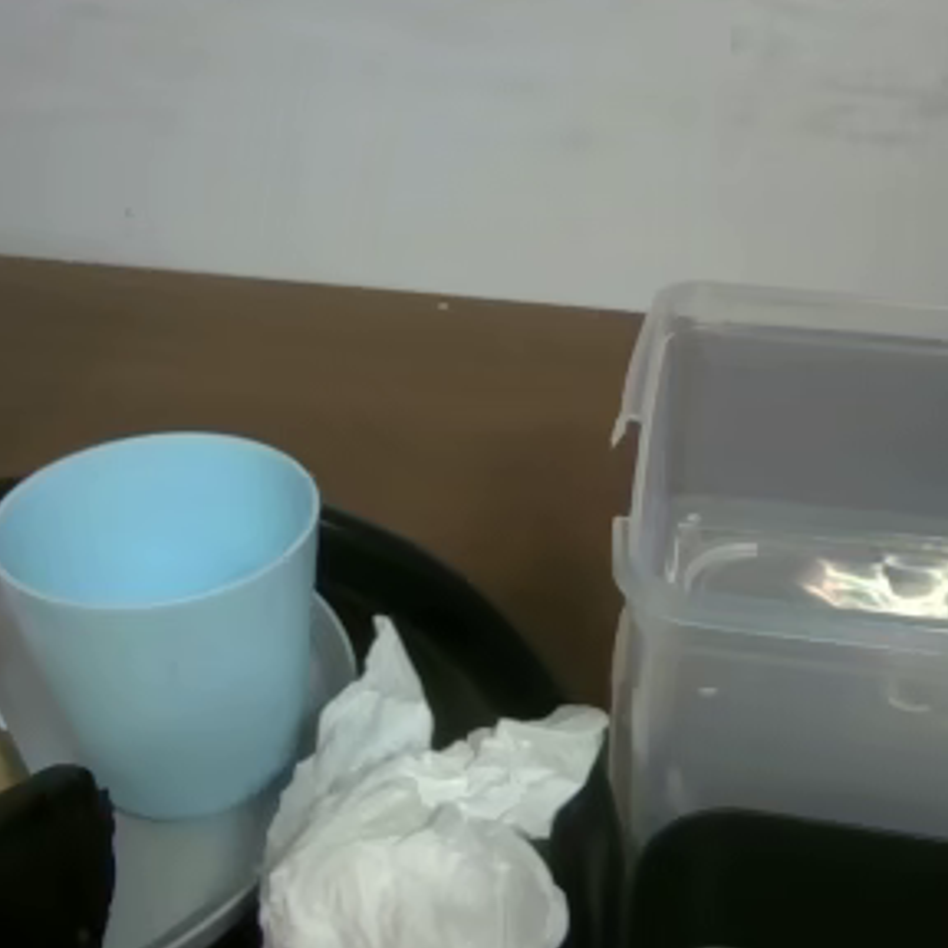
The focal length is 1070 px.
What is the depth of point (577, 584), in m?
0.400
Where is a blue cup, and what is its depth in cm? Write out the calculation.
Location: (153, 541)
Endpoints: (116, 443), (267, 783)
Span in the image = √((267 − 116)² + (783 − 443)²) = 372 px
Actual span ≈ 9.9 cm
Depth = focal length × actual span ÷ span in the image = 1070 × 9.9 ÷ 372 = 28.5 cm
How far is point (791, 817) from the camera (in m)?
0.250
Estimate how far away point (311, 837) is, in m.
0.236
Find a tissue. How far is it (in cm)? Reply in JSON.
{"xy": [409, 896], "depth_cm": 22.5}
